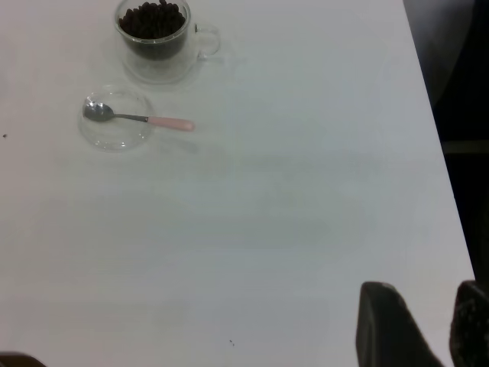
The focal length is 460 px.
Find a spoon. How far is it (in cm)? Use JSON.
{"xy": [99, 112], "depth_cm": 55.2}
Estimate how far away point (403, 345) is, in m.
0.092
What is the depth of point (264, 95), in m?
0.576
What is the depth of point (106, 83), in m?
0.575
